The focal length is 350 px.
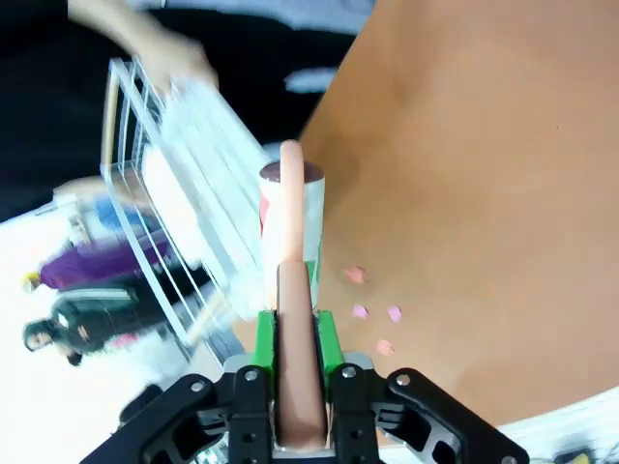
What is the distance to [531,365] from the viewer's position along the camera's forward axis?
390 mm

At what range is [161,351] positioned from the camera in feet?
15.59

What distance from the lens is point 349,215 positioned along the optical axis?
560mm

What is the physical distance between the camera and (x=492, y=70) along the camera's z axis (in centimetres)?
31.9

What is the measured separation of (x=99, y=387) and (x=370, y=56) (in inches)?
200.32

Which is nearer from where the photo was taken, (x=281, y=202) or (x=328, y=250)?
(x=281, y=202)

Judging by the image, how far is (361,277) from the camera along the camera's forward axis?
588 millimetres

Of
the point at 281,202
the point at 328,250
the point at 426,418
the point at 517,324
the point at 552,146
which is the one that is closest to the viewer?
the point at 426,418

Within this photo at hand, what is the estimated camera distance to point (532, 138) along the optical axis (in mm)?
315

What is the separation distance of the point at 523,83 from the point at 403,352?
0.45 meters

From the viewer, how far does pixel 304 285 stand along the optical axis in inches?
7.36

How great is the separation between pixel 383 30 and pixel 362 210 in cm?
27.0

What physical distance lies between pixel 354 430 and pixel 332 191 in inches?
19.59

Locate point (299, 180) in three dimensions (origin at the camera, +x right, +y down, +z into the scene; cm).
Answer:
(-0.6, -3.5, 20.3)

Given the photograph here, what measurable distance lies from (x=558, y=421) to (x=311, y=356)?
0.61 meters

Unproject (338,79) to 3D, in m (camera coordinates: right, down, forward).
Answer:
(0.042, -0.237, 0.480)

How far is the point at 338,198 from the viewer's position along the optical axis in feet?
1.86

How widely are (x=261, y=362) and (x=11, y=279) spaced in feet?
13.38

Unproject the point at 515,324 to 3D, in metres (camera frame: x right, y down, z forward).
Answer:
(0.269, 0.110, 0.397)

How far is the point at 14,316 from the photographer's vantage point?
2950 mm

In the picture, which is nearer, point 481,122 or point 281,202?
point 281,202

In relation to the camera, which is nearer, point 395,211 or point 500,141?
point 500,141

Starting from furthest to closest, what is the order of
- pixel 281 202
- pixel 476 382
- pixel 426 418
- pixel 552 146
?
pixel 476 382 → pixel 552 146 → pixel 281 202 → pixel 426 418
